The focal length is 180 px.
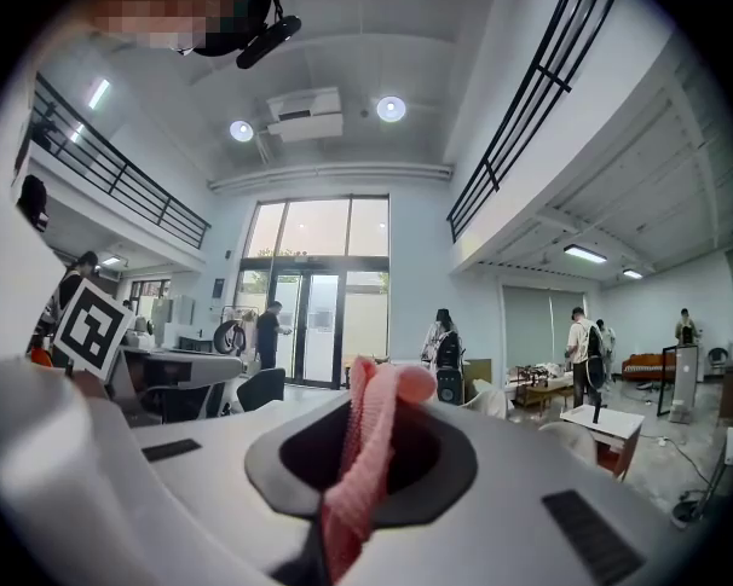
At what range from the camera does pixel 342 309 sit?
144.00 inches

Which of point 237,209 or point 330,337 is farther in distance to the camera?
point 237,209

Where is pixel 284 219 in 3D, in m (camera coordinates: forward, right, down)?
(4.219, -2.043, -1.870)

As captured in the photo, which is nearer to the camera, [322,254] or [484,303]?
[484,303]

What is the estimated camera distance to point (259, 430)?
1.618ft

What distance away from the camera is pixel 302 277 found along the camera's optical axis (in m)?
3.822

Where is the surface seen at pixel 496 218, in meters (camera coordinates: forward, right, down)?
(1.922, 1.612, -0.945)

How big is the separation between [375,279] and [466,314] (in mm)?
1954

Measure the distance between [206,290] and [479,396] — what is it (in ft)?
17.393

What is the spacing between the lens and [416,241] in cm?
369.1

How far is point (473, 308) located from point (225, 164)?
24.609ft

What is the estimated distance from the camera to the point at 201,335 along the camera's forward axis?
3.268m

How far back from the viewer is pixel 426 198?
392.5cm

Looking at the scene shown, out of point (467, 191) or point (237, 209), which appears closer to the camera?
point (467, 191)

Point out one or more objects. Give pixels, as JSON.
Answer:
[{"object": "cloth", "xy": [368, 469]}]

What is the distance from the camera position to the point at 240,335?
0.853m

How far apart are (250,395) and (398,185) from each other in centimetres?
476.7

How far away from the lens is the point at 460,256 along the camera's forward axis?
2.972 metres
